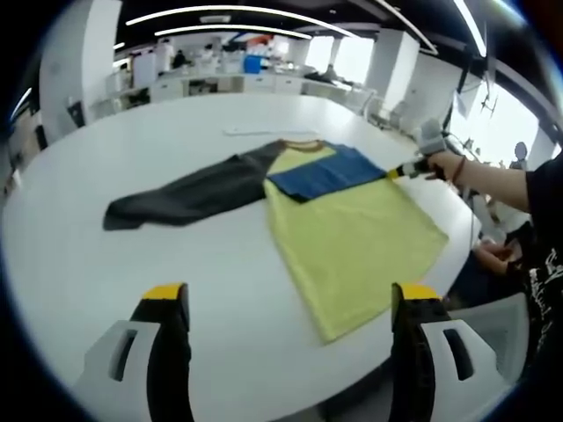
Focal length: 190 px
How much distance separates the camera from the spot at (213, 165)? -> 34.9 centimeters
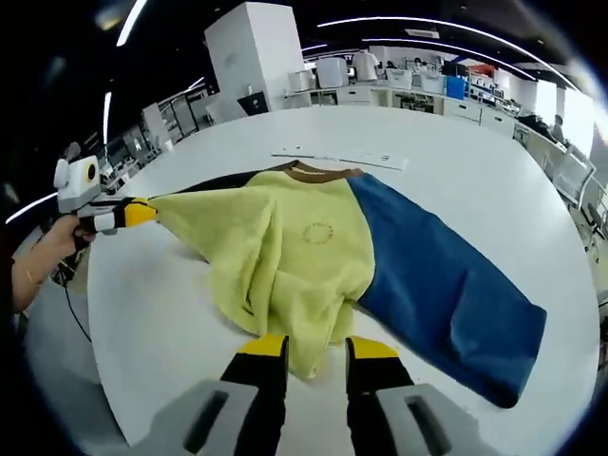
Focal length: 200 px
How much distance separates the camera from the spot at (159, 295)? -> 19.5 centimeters
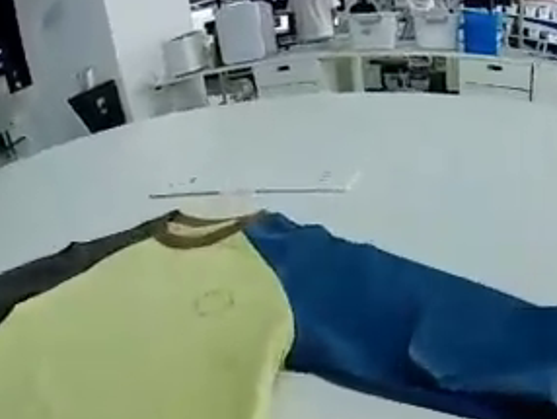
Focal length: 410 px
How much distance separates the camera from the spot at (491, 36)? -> 194.1 centimeters
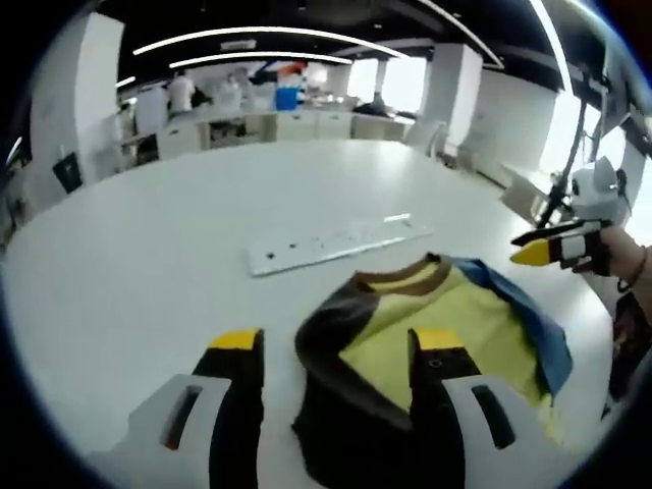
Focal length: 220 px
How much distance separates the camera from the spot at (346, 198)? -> 41.8 centimeters
